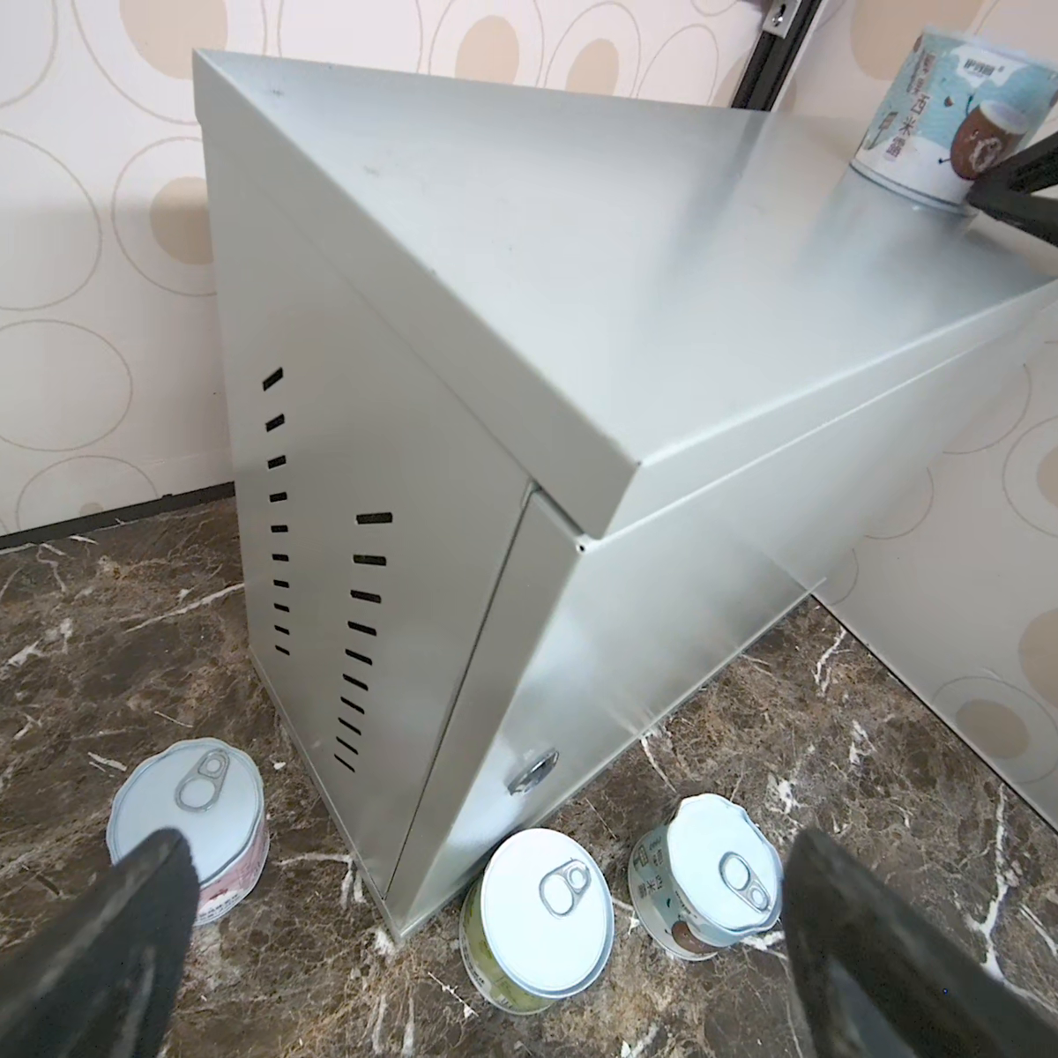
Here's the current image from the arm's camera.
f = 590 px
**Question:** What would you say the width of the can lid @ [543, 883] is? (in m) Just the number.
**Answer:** 0.073

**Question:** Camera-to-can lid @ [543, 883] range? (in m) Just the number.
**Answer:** 0.330

